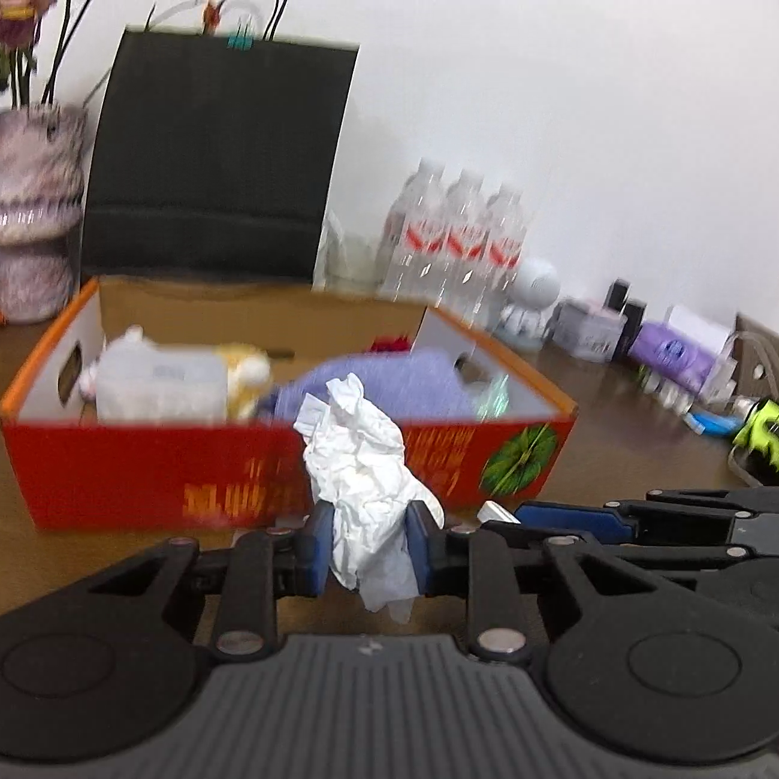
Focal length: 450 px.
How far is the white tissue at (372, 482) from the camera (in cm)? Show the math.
Physical span ≈ 9.3 cm
Opposite edges: (345, 379), (408, 619)
Apparent span = sqrt((408 - 345)^2 + (619 - 379)^2) = 248 px
Depth = focal length * physical span / apparent span = 450 * 9.3 / 248 = 16.9 cm
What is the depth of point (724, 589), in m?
0.086
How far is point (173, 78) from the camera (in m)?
0.328
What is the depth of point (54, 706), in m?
0.036
